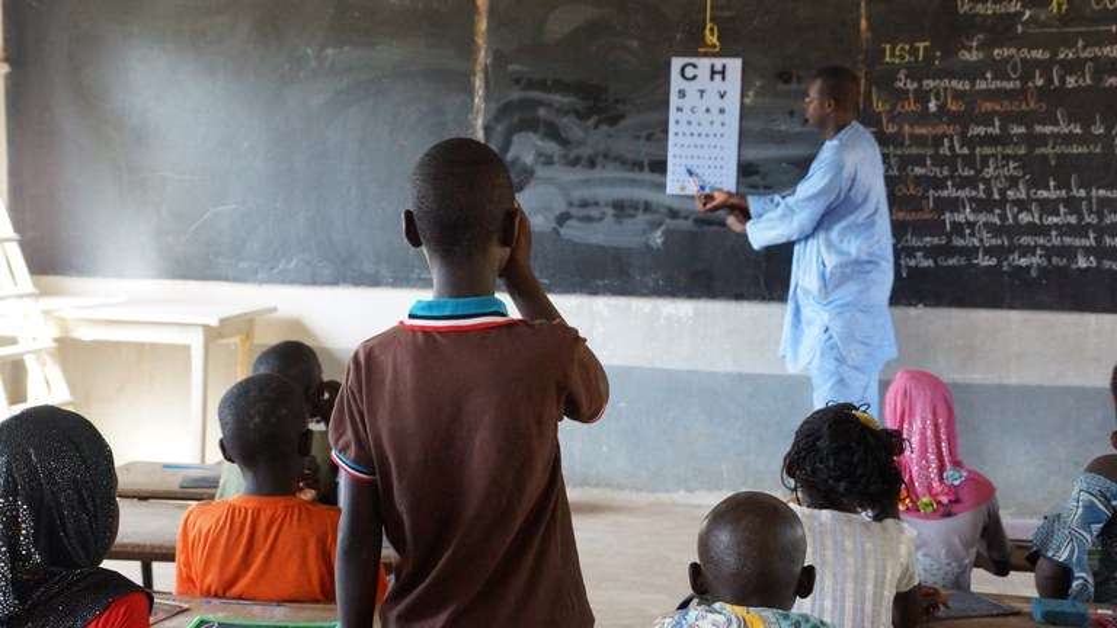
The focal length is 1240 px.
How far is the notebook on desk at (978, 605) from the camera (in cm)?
210.7
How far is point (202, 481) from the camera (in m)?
3.06
